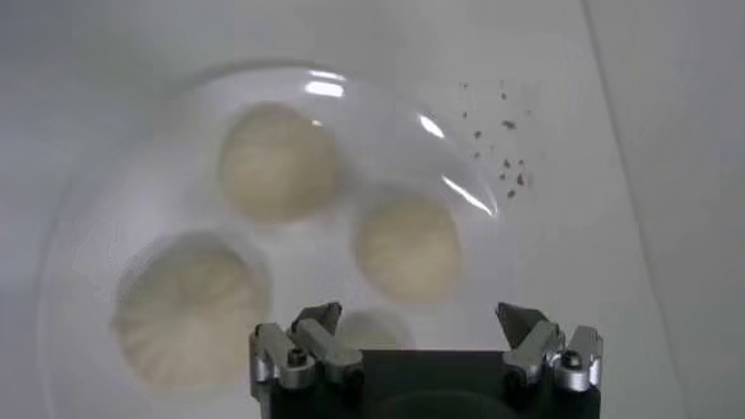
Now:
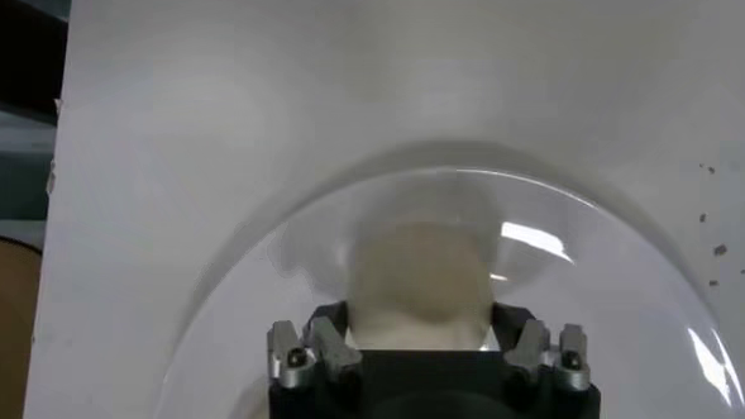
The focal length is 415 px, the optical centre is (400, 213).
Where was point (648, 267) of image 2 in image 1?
[434, 137]
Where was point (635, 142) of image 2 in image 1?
[417, 66]
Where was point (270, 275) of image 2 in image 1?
[147, 157]
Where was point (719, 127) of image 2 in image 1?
[465, 58]
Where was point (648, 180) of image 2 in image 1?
[428, 91]
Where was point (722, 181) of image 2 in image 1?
[472, 92]
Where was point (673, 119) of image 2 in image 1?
[438, 52]
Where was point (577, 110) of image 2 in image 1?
[376, 44]
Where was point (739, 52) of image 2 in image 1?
[469, 14]
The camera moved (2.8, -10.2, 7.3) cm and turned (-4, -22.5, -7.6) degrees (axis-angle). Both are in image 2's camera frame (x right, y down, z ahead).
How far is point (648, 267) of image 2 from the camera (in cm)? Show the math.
Match in image 1: (434, 137)
Lens distortion: small
With the camera's turn undone = (434, 137) rotated by (4, 22.5, 7.6) degrees = (629, 113)
Parallax in y = 113 - 267 = -154 px
Pixels from centre = 113 - 213 = -100 px
Depth = (focal length * move down - pixels from centre * move ahead) / parallax = (415 * (-10.2) - (-100) * 7.3) / (-154) = (-4233 - (-730)) / (-154) = -3503 / (-154) = 22.7 cm
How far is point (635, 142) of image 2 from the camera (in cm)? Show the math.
Match in image 1: (417, 66)
Lens distortion: small
With the camera's turn undone = (417, 66) rotated by (4, 22.5, 7.6) degrees = (621, 29)
Parallax in y = 29 - 142 = -113 px
Pixels from centre = 29 - 213 = -184 px
Depth = (focal length * move down - pixels from centre * move ahead) / parallax = (415 * (-10.2) - (-184) * 7.3) / (-113) = (-4233 - (-1343.2)) / (-113) = -2889.8 / (-113) = 25.6 cm
